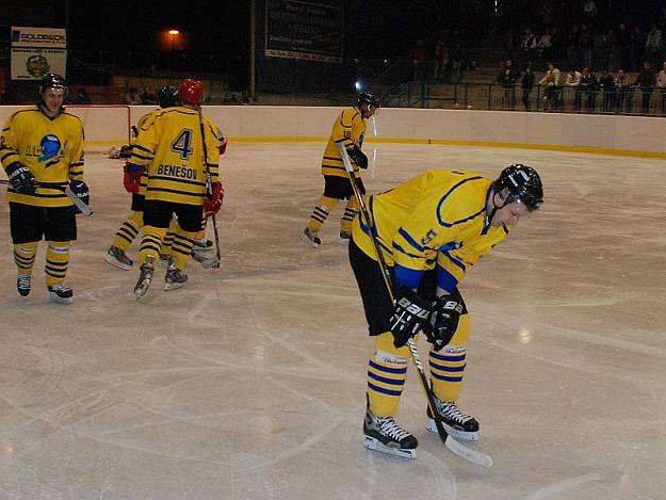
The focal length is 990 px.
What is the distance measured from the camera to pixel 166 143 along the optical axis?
5.44m

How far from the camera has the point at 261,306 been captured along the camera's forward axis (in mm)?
5531

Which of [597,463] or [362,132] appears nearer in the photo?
[597,463]

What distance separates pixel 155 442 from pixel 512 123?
14.7 metres

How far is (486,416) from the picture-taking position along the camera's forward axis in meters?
3.80

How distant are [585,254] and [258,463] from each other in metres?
4.60

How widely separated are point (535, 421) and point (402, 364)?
0.76 m

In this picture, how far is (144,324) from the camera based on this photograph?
5078mm

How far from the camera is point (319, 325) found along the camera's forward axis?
5134 millimetres

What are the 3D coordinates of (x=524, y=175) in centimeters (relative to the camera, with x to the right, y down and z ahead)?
(58, -22, 298)

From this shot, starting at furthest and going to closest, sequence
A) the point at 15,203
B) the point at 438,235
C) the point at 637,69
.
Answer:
the point at 637,69
the point at 15,203
the point at 438,235

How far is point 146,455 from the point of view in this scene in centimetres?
332

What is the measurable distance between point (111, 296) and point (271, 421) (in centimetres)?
229

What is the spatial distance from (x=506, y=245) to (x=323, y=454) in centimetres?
446

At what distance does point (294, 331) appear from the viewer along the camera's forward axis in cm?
502

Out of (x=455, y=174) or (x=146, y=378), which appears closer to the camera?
(x=455, y=174)

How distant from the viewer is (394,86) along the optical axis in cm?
2064

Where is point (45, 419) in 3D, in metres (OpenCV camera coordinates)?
(-1.06, 0.62, 3.66)

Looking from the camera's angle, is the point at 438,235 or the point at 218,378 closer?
the point at 438,235

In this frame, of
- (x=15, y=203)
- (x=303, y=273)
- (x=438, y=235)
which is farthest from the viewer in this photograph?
(x=303, y=273)

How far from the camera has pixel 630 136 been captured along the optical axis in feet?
52.7

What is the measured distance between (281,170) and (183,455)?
9475mm

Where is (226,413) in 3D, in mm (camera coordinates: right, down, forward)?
(-405, 619, 3770)
